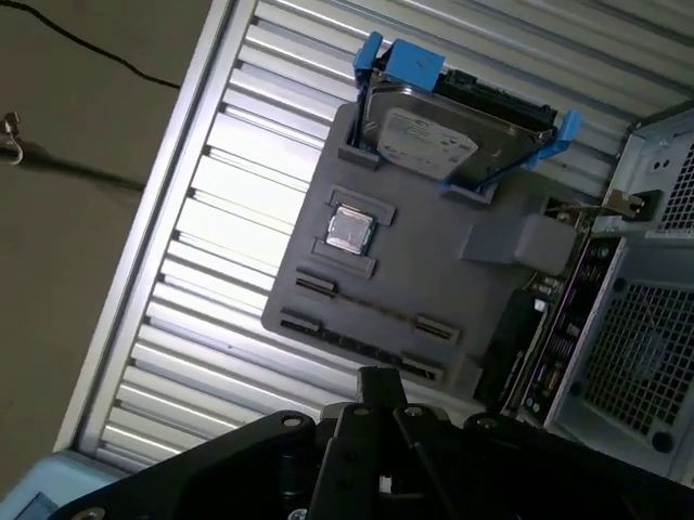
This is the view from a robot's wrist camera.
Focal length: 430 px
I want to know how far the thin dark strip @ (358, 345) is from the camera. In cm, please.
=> 36.9 cm.
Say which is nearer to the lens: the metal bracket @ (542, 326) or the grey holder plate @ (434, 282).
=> The metal bracket.
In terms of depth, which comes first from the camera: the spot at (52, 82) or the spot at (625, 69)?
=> The spot at (625, 69).
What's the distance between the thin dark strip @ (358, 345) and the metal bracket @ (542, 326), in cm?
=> 14.8 cm.
